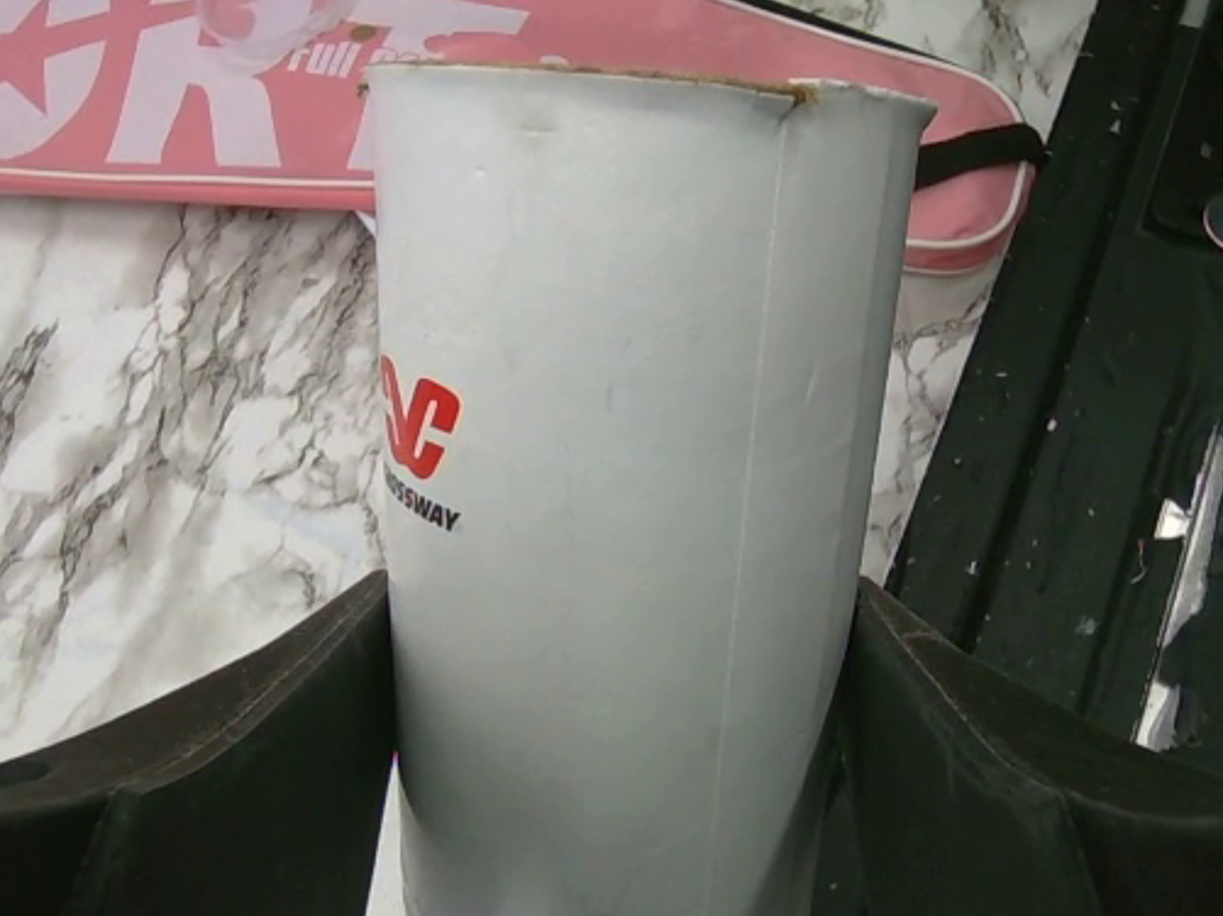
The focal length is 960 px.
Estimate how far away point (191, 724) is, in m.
0.088
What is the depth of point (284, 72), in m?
0.407
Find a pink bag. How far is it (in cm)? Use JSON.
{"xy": [50, 62], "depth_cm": 42.3}
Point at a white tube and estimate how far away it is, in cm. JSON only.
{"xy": [640, 269], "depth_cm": 8.9}
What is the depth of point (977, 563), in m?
0.355
